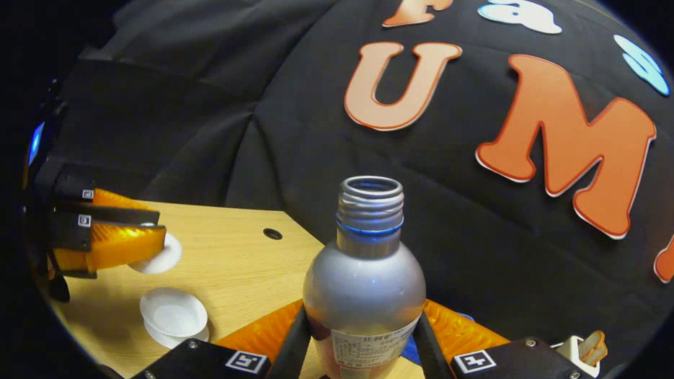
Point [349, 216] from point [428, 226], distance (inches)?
approximately 14.8 inches
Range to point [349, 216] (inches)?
approximately 3.2 inches
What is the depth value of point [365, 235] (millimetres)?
approximately 80 millimetres
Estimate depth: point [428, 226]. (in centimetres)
approximately 41.1 centimetres
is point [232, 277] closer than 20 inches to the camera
yes
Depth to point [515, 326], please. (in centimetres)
approximately 26.6 centimetres
